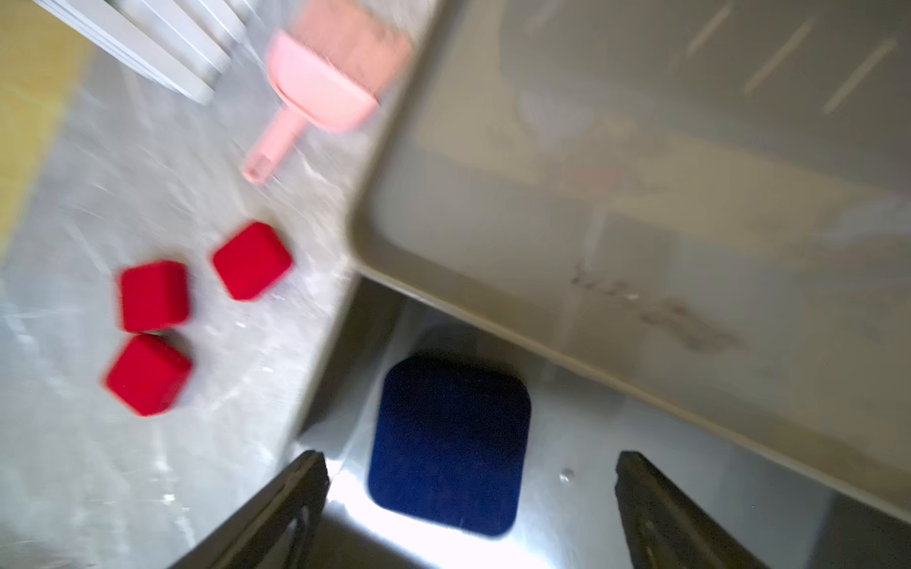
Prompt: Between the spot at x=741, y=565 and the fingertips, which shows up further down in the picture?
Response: In the picture, the spot at x=741, y=565 appears further down.

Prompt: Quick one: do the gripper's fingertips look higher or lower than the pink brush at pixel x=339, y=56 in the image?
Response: The gripper's fingertips are lower in the image.

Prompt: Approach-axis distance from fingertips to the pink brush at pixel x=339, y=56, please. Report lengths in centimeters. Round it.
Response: Around 32 centimeters to go.

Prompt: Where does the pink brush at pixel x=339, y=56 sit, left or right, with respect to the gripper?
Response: The answer is left.

